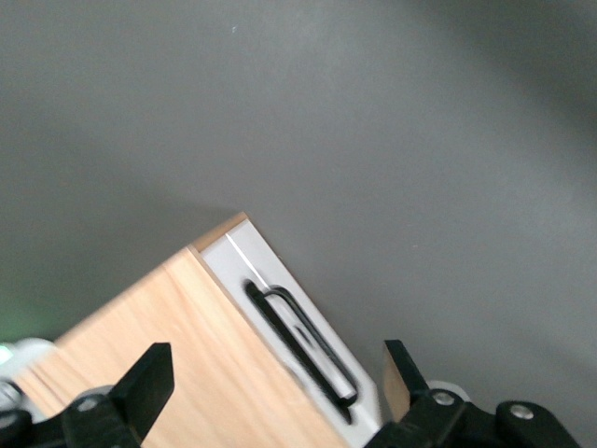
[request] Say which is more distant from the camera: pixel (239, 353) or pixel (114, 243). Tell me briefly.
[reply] Pixel (114, 243) is the farther one.
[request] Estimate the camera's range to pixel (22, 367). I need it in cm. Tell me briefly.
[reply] Looks like 55.2 cm.
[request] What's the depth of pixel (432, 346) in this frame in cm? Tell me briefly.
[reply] Close to 55.6 cm.
